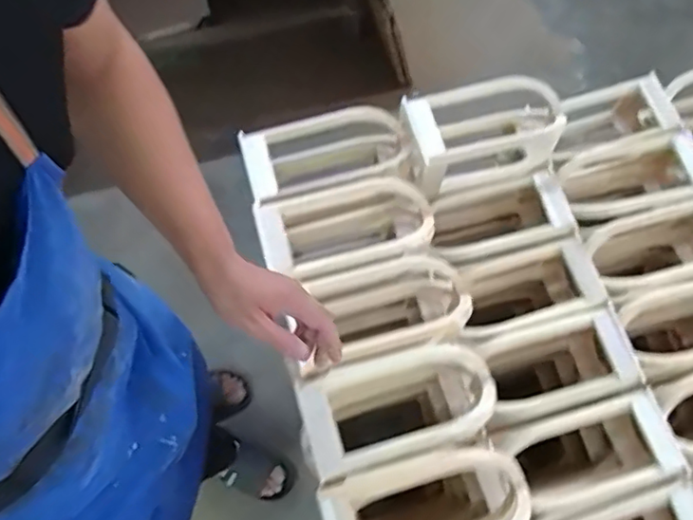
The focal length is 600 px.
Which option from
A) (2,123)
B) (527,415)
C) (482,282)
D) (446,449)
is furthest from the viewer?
(482,282)

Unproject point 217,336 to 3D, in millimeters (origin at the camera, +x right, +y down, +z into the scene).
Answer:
(-304, 181, 1406)

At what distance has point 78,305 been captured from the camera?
1.374ft

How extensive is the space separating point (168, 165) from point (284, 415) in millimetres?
896

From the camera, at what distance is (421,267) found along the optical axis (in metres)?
0.871

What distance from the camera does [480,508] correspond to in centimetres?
89.2

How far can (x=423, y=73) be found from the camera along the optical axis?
6.724 ft

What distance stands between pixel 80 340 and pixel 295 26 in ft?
4.864

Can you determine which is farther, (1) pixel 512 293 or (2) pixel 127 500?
(1) pixel 512 293

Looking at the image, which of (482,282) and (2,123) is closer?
(2,123)

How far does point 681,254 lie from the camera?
41.40 inches

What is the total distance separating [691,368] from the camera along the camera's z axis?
92.9cm

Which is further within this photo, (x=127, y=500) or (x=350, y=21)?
(x=350, y=21)

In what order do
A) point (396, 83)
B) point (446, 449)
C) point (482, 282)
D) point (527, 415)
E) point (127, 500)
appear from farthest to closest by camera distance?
point (396, 83)
point (482, 282)
point (527, 415)
point (446, 449)
point (127, 500)

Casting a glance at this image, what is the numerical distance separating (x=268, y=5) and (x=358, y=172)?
108.8 cm

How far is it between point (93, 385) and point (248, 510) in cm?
93.9

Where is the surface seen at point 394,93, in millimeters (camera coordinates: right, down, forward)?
(132, -459, 1638)

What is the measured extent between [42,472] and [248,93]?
137.6cm

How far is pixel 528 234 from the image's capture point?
97.5 cm

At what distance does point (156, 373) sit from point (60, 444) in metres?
0.223

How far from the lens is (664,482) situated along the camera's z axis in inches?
32.15

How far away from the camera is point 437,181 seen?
3.158 feet

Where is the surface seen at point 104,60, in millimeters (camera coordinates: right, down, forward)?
(-212, -176, 523)
